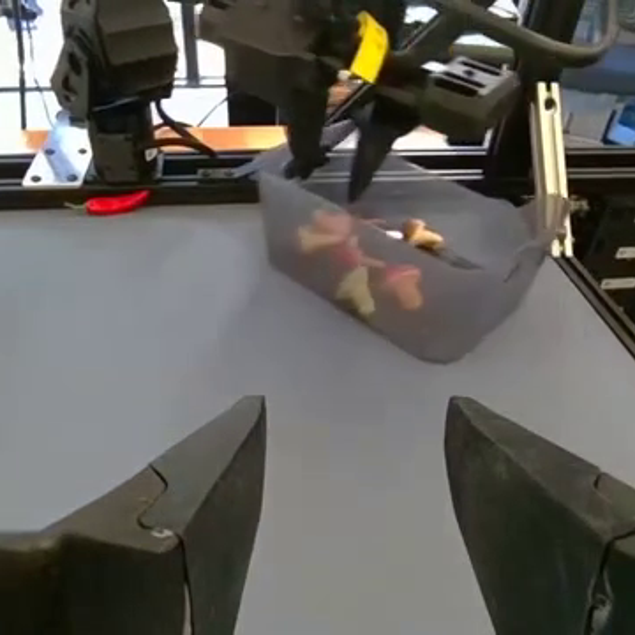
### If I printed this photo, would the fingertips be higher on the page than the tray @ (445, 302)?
no

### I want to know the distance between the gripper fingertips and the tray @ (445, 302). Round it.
9 inches

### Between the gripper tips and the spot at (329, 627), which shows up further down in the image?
the spot at (329, 627)

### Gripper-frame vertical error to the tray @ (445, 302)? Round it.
2 inches down

